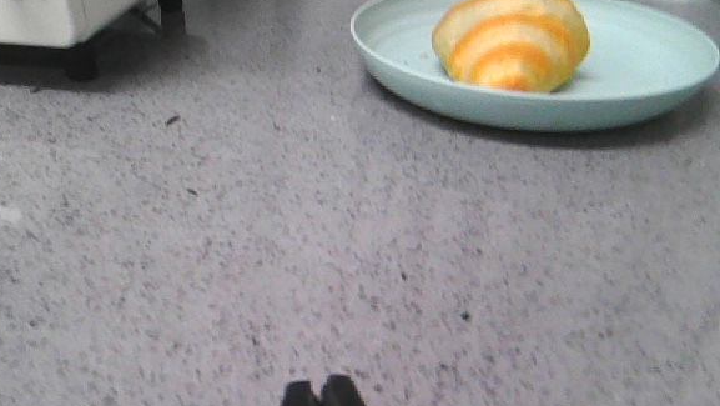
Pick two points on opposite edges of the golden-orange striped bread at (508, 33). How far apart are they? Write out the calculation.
Actual size ≈ 8.5 cm
Edges: (435, 27), (589, 40)
Size in the image = √((589 − 435)² + (40 − 27)²) = 155 px
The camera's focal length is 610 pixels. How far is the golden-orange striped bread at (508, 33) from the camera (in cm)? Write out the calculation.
Distance from the camera = focal length × actual size ÷ size in the image = 610 × 8.5 ÷ 155 = 33.5 cm
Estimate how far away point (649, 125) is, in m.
0.327
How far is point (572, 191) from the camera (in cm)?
27.3
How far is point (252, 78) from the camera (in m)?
0.376
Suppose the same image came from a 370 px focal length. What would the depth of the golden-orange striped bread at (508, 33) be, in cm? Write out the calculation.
Distance from the camera = focal length × actual size ÷ size in the image = 370 × 8.5 ÷ 155 = 20.3 cm
